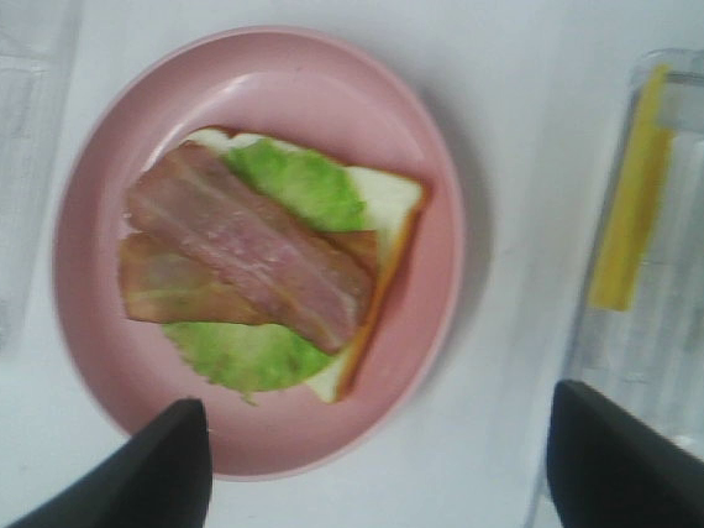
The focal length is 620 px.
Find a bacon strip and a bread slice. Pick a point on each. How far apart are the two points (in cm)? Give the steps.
Bacon strip: at (189, 203), depth ≈ 28.9 cm
Bread slice: at (393, 197), depth ≈ 27.3 cm
Difference in the image plane ≈ 9.5 cm
Depth difference = 28.9 - 27.3 = 1.6 cm
Straight-line distance = √(difference in the image plane² + depth difference²) = √(9.5² + 1.6²) = 9.6 cm
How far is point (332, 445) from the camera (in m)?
0.279
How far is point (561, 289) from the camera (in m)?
0.282
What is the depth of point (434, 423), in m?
0.295
